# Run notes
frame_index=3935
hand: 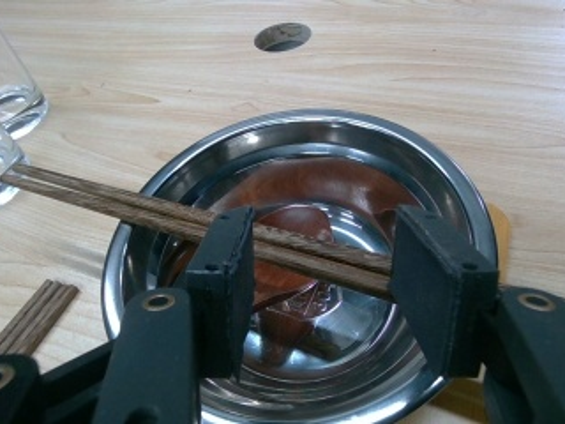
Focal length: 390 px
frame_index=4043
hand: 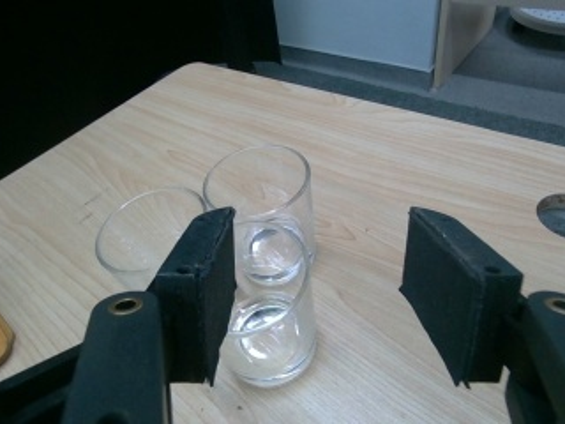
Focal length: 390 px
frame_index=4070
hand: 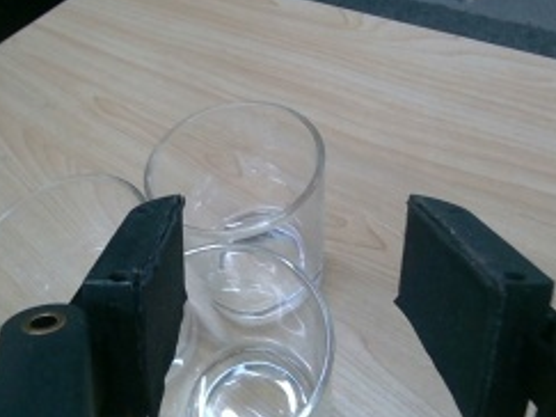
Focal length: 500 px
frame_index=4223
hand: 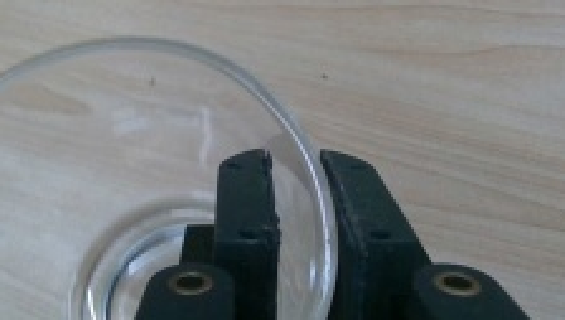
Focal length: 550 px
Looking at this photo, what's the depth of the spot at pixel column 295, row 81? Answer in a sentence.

From the viewpoint of this photo, the spot at pixel column 295, row 81 is 19.8 cm away.

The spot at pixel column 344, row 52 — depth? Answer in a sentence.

Along the camera's viewing axis, the spot at pixel column 344, row 52 is 20.3 cm out.

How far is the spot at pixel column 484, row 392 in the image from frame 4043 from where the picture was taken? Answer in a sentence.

The spot at pixel column 484, row 392 in the image from frame 4043 has a depth from the camera of 22.0 cm.

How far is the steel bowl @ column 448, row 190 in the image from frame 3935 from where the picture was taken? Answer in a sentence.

The steel bowl @ column 448, row 190 in the image from frame 3935 appears at a camera distance of 13.8 cm.

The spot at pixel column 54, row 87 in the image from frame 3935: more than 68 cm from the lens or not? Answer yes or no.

no

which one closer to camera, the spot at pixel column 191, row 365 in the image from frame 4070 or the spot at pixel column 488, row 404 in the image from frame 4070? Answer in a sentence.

Of the spot at pixel column 191, row 365 in the image from frame 4070 and the spot at pixel column 488, row 404 in the image from frame 4070, nearest the camera position is the spot at pixel column 488, row 404 in the image from frame 4070.

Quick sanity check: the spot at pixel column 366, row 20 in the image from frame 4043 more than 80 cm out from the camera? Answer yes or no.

yes

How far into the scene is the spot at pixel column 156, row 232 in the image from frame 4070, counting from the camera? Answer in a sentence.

Along the camera's viewing axis, the spot at pixel column 156, row 232 in the image from frame 4070 is 8.5 cm out.

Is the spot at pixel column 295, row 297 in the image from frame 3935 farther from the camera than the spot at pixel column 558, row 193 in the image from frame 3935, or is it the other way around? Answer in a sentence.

Of the spot at pixel column 295, row 297 in the image from frame 3935 and the spot at pixel column 558, row 193 in the image from frame 3935, the more distant from the viewpoint is the spot at pixel column 558, row 193 in the image from frame 3935.

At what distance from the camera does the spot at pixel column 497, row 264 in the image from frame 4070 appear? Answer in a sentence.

The scene depth at the spot at pixel column 497, row 264 in the image from frame 4070 is 7.6 cm.

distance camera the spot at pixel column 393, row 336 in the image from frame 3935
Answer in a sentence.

The range from the camera to the spot at pixel column 393, row 336 in the image from frame 3935 is 13.1 cm.

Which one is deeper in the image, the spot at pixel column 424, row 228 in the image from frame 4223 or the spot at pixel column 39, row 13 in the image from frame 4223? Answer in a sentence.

Between the spot at pixel column 39, row 13 in the image from frame 4223 and the spot at pixel column 424, row 228 in the image from frame 4223, the object deeper in the scene is the spot at pixel column 39, row 13 in the image from frame 4223.

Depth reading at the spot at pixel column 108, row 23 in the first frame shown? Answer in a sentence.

The spot at pixel column 108, row 23 in the first frame shown appears at a camera distance of 40.8 cm.

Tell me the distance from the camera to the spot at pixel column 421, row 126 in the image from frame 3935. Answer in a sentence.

The spot at pixel column 421, row 126 in the image from frame 3935 has a depth from the camera of 23.2 cm.

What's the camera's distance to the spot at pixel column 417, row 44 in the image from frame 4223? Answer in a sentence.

The estimated depth of the spot at pixel column 417, row 44 in the image from frame 4223 from the camera is 20.4 cm.

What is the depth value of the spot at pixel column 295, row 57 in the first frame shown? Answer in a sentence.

In camera coordinates, the spot at pixel column 295, row 57 in the first frame shown has a depth of 30.5 cm.

